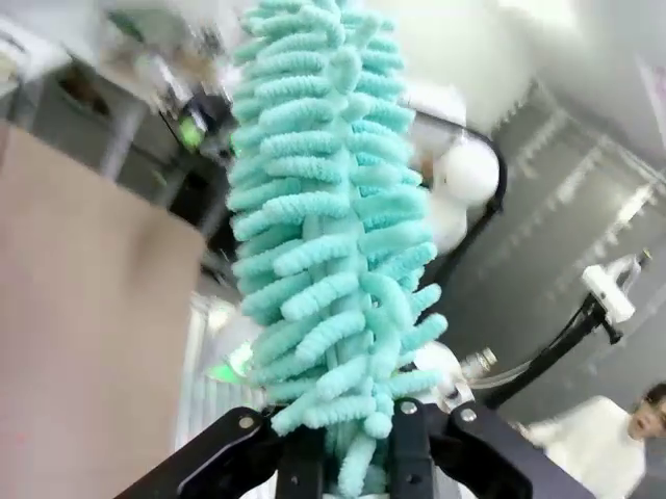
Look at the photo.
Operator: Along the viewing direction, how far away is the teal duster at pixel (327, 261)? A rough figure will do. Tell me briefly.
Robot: Roughly 11cm.
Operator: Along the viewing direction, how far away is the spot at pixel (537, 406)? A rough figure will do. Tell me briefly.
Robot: Roughly 219cm.
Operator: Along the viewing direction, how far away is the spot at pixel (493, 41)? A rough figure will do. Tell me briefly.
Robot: Roughly 249cm.
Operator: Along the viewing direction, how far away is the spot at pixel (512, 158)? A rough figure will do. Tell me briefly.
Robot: Roughly 282cm.
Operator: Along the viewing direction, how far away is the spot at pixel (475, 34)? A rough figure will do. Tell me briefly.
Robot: Roughly 249cm.
